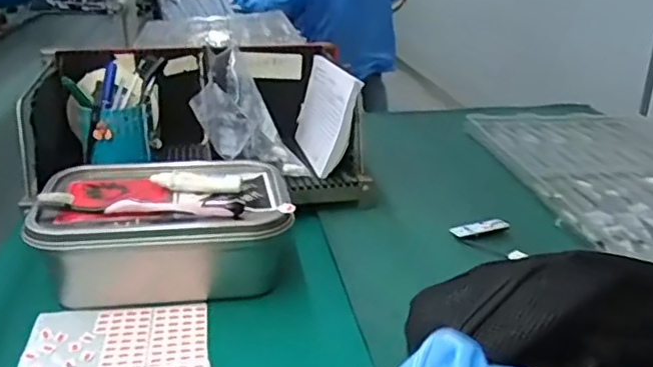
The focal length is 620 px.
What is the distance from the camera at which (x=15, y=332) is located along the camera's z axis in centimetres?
55.2

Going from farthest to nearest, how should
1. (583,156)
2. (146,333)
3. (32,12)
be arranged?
1. (32,12)
2. (583,156)
3. (146,333)

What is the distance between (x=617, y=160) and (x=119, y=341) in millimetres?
717

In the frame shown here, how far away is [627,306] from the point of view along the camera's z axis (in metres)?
0.464

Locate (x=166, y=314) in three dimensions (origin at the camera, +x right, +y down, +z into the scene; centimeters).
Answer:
(-15.1, 12.4, 58.5)

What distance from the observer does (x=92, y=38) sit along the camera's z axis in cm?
213.2

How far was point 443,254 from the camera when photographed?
2.219 ft

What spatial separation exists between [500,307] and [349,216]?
0.324 meters

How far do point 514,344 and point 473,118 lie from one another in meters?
0.661

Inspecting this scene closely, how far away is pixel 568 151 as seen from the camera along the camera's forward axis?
935 mm

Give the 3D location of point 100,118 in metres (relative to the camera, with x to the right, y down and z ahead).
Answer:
(-0.268, -0.077, 0.735)

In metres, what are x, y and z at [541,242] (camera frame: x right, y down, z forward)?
(0.255, 0.070, 0.734)

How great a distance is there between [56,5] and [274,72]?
1.991 meters

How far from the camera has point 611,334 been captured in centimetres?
46.2

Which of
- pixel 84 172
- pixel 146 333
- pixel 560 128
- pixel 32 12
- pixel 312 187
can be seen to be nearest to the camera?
pixel 146 333

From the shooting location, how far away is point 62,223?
22.53 inches

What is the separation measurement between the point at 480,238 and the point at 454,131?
1.240 feet

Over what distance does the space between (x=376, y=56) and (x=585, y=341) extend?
2.370 metres

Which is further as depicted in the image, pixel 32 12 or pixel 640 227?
pixel 32 12

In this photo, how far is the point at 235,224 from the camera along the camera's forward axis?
1.868ft

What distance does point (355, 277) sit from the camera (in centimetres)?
64.9

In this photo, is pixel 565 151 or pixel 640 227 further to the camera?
pixel 565 151

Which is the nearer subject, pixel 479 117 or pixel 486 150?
pixel 486 150
